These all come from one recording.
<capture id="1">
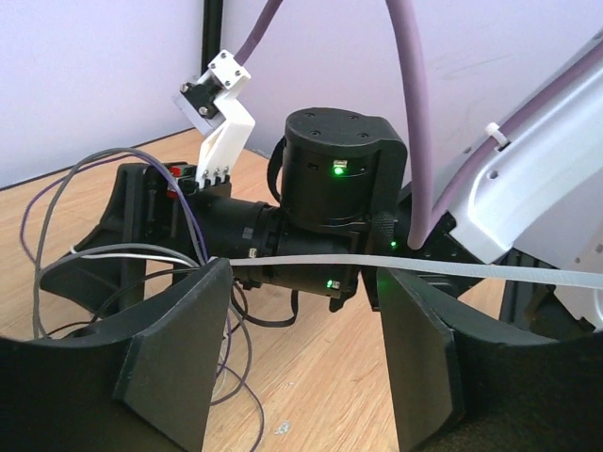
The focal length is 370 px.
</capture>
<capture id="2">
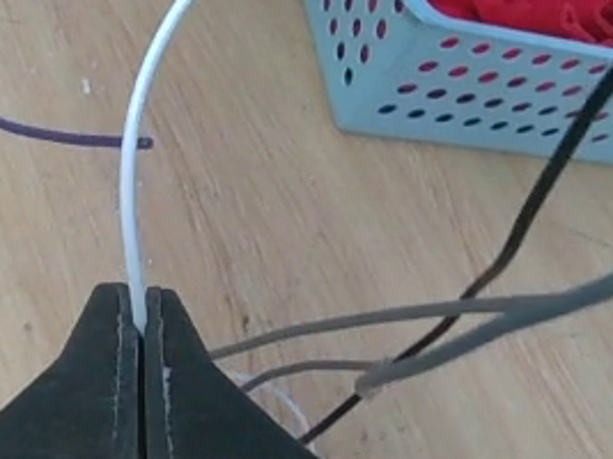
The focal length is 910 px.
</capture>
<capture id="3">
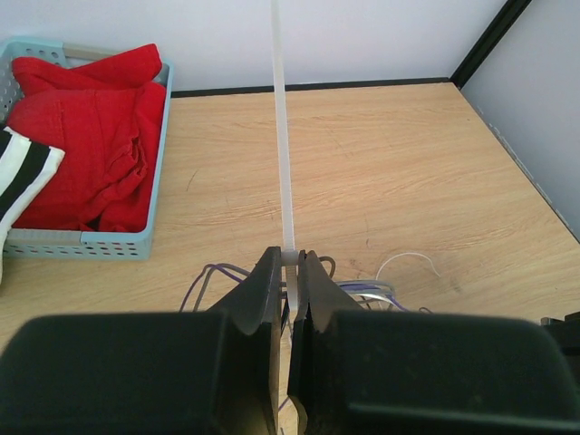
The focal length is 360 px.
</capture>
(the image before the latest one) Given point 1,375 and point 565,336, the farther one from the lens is point 565,336.
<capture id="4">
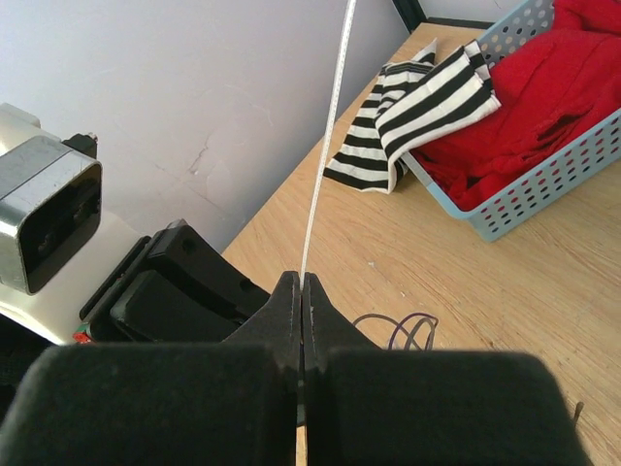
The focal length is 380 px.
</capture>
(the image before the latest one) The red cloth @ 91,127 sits 44.8 cm from the camera.
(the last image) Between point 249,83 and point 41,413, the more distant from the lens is point 249,83.
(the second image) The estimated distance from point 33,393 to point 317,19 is 35.3 cm.
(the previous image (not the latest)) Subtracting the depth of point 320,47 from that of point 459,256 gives -9.8 cm.
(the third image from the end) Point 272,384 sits 32.9 cm from the camera.
